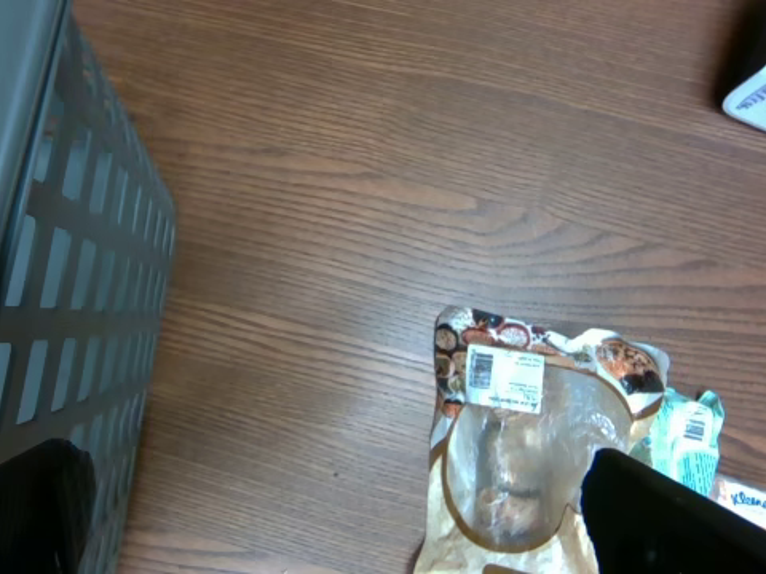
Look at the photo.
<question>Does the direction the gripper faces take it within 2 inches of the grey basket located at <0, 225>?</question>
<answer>no</answer>
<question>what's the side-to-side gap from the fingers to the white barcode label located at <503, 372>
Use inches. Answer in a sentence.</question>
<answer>Lining my fingers up with the white barcode label located at <503, 372> takes a sideways move of 4.4 inches right.</answer>
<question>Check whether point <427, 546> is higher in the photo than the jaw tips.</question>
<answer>No.</answer>
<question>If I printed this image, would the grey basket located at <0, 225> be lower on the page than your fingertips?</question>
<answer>No.</answer>
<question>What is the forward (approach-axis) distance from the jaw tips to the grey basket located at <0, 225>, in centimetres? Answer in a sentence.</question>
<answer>The gripper's remaining advance to be level with the grey basket located at <0, 225> is 3.3 centimetres.</answer>
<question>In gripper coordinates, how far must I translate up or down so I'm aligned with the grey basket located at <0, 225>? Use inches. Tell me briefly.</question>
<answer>It's 1.4 inches up in the gripper's frame.</answer>
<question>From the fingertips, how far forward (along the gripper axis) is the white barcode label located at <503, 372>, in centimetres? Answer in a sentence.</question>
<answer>Counting only the direction the gripper points, the white barcode label located at <503, 372> is ahead of the jaw tips by 21.1 centimetres.</answer>
